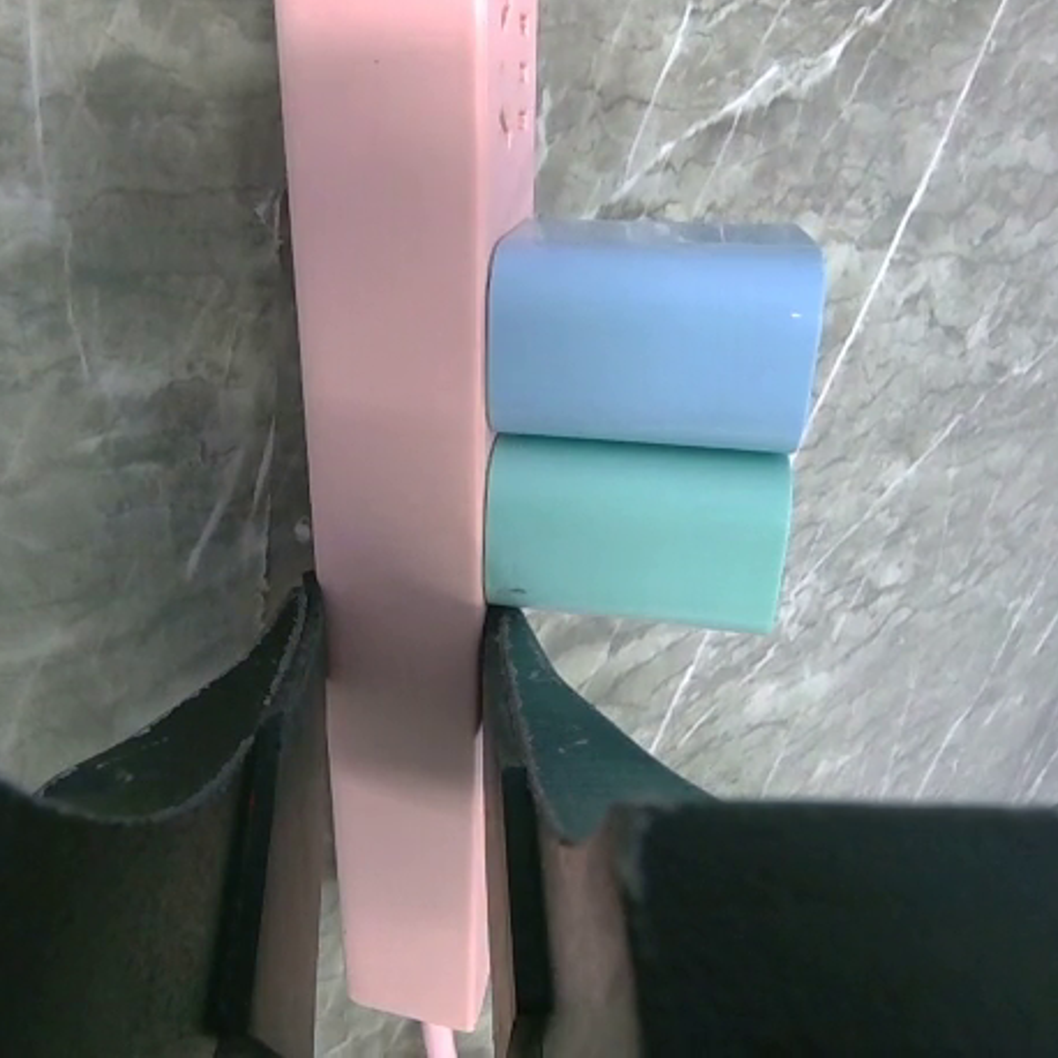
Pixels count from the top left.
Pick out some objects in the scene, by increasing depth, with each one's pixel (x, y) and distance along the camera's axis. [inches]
blue cylinder: [701, 336], 4.5 in
teal green cylinder: [691, 537], 4.9 in

